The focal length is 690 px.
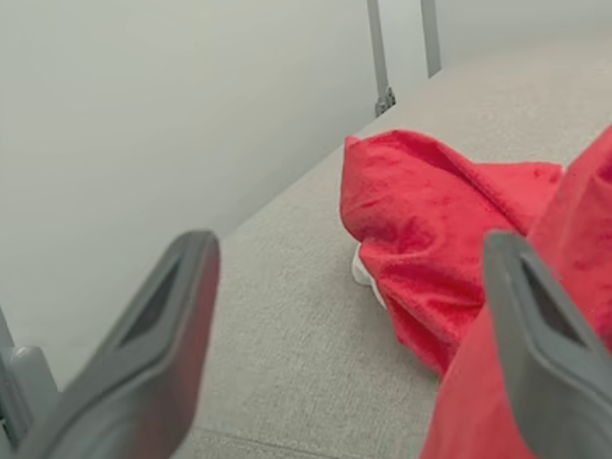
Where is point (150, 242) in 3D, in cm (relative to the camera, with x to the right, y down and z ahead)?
(-20.0, 1.7, 91.8)

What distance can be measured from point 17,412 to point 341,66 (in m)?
0.879

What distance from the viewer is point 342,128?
1.382 m

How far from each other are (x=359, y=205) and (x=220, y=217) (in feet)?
2.060

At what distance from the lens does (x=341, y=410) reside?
15.52 inches

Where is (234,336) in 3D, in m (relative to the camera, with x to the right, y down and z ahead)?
(-0.047, 0.073, 0.474)

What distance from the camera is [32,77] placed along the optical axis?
0.740 m

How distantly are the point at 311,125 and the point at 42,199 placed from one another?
0.609 m

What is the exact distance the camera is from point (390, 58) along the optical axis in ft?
4.738

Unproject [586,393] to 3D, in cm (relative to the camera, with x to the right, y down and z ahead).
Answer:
(3.0, 1.8, 7.1)

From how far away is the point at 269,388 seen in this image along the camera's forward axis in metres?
0.425

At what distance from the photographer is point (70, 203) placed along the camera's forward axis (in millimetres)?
798

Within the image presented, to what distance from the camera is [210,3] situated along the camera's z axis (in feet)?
3.250

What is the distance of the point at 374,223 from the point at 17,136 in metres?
0.469

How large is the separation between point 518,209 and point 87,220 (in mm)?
572

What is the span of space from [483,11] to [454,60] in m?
0.119

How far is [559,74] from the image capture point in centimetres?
88.5

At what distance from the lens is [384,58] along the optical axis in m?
1.481
